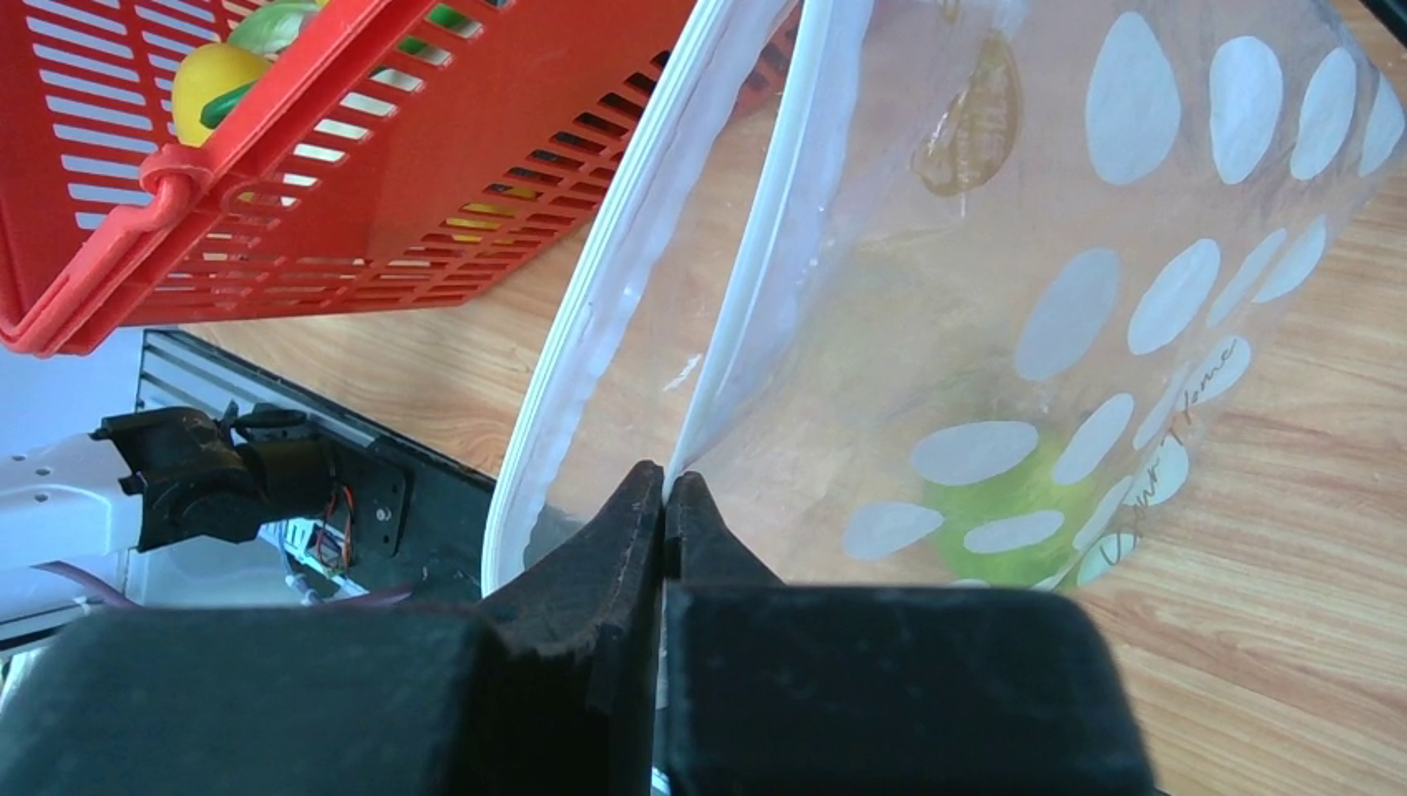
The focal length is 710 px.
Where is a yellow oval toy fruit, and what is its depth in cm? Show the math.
Position in the image: (218, 67)
Edge pixels: (174, 122), (239, 49)
Apparent size = sqrt((239 - 174)^2 + (122 - 49)^2) = 98 px
Actual size ≈ 4.9 cm
Distance from the camera = focal length * actual size / apparent size = 710 * 4.9 / 98 = 35.5 cm
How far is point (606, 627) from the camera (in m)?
0.069
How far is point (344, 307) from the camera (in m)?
0.401
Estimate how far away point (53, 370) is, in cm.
65.8
